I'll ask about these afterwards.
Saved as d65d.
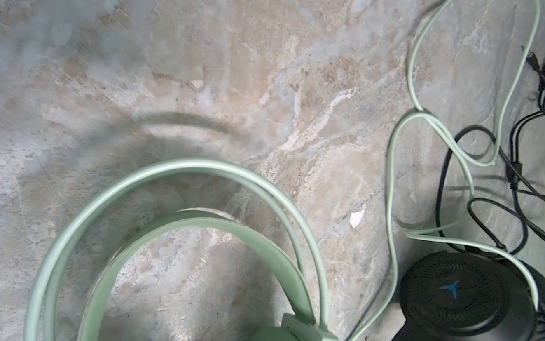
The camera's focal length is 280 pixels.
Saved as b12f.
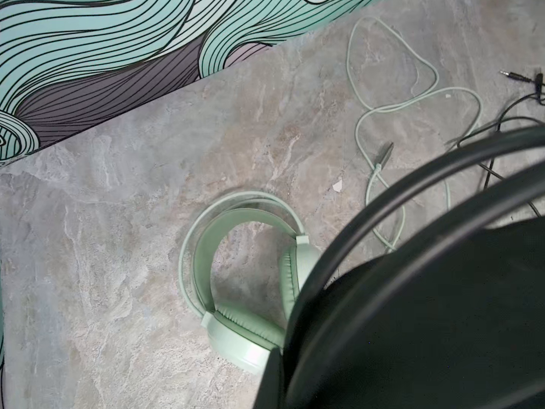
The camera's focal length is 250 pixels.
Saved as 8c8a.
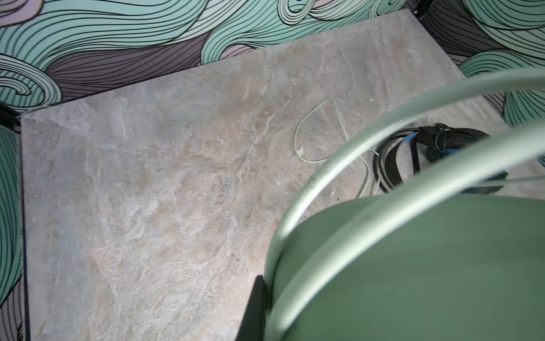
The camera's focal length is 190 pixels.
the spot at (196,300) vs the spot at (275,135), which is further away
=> The spot at (275,135).
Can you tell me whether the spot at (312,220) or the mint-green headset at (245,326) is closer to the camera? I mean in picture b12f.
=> The mint-green headset at (245,326).
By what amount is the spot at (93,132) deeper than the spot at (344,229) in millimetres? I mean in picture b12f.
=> 440mm.
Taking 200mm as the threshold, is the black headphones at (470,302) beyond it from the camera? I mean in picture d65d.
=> Yes.
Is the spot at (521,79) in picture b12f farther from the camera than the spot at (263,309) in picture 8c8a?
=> Yes.
